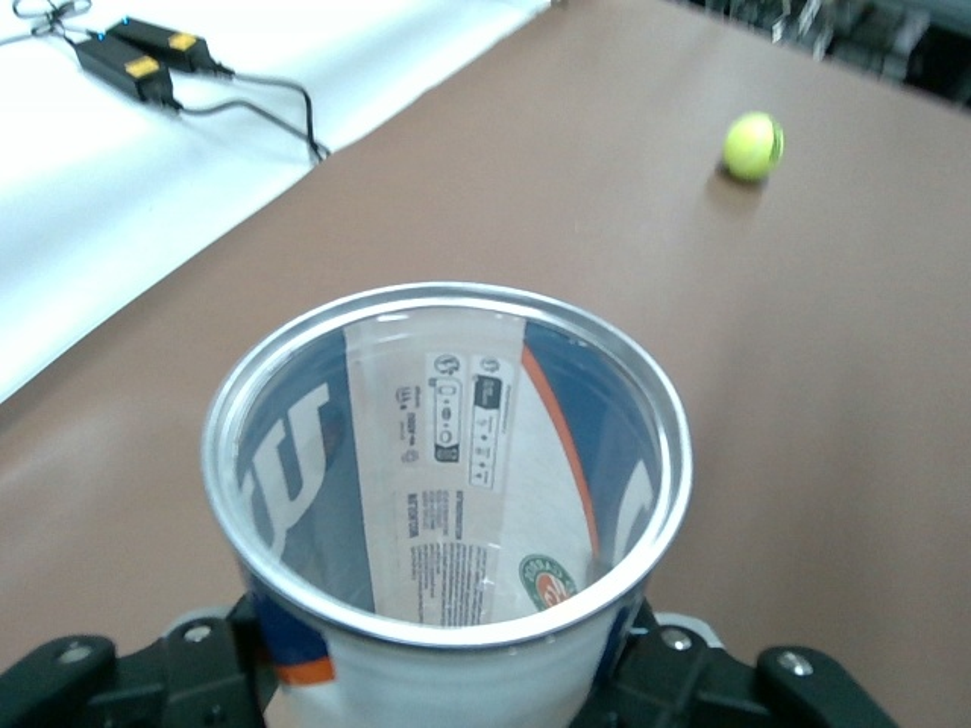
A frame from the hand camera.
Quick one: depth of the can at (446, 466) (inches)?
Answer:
6.8 in
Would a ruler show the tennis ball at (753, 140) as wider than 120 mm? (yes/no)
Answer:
no
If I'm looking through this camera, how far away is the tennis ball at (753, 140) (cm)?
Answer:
68.5 cm
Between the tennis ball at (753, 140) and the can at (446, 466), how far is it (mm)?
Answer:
675 mm
